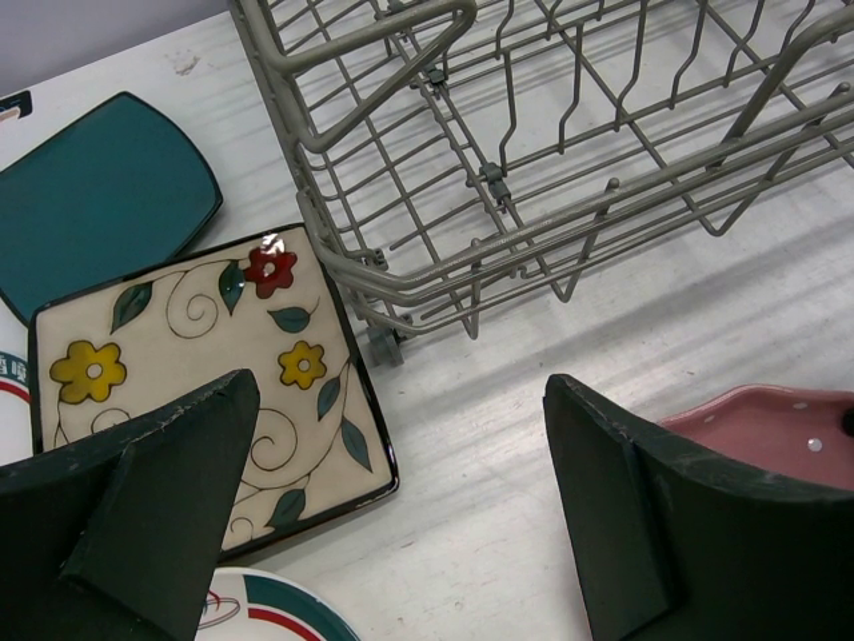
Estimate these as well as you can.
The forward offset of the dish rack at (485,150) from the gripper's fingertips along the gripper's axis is 28.5 cm.
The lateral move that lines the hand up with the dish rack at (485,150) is 5.7 cm to the right.
